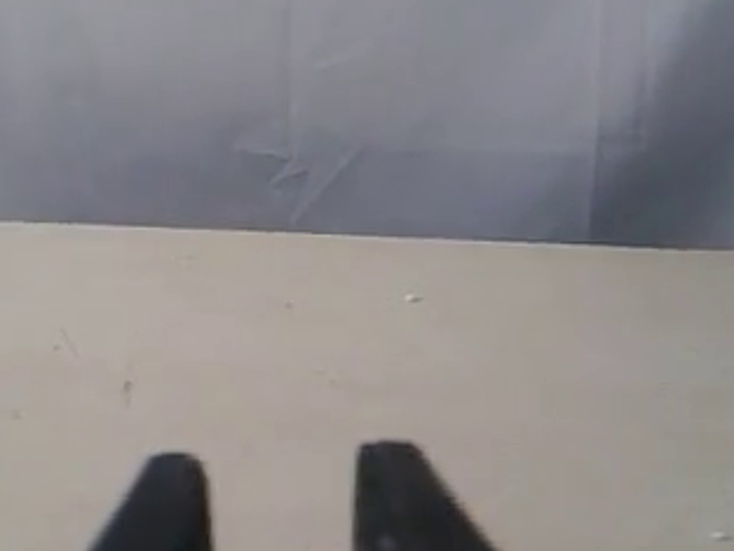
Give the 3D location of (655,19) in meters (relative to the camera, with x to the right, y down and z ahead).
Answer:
(0.198, -0.177, 0.813)

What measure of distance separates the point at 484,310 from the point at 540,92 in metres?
0.210

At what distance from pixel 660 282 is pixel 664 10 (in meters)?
0.195

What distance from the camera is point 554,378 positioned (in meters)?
0.648

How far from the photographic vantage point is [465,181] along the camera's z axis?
0.872m

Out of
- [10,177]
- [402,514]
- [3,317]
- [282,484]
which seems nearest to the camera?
[402,514]

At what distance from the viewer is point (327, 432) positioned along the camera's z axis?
587mm

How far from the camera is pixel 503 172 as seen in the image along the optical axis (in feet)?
2.853

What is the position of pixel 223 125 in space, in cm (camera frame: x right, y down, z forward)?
(-10.7, -11.2, 85.2)

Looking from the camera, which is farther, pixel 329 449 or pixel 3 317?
pixel 3 317

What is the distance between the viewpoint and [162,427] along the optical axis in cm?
57.9

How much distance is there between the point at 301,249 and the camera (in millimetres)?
755

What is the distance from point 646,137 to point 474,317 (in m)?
0.247

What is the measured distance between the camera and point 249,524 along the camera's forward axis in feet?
1.720

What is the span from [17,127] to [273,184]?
20.0cm

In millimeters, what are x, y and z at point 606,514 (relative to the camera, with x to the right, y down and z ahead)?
(109, 110, 552)

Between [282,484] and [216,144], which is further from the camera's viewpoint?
[216,144]

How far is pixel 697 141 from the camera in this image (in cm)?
86.0

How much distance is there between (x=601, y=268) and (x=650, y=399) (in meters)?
0.145

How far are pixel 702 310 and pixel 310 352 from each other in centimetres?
24.7

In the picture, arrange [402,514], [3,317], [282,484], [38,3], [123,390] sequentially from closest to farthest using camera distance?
[402,514] < [282,484] < [123,390] < [3,317] < [38,3]

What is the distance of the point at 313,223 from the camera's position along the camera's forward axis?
890 millimetres

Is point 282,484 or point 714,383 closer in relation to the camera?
point 282,484
